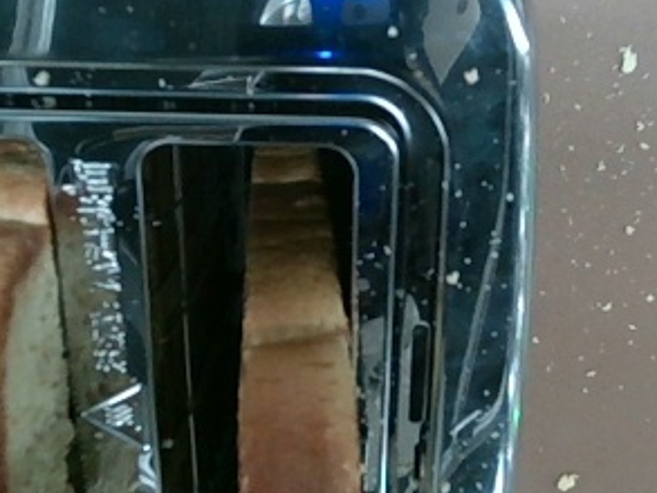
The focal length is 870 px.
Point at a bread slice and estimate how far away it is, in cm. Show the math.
Pixel: (299, 406)
Opposite edges: (238, 444), (359, 444)
Size in pixels = 359 - 238 = 121 px
Physical size ≈ 1.8 cm
Distance from the camera = focal length · physical size / size in pixels = 870 · 1.8 / 121 = 12.9 cm
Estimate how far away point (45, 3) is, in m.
0.13
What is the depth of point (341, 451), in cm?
13.1
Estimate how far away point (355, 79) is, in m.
0.14
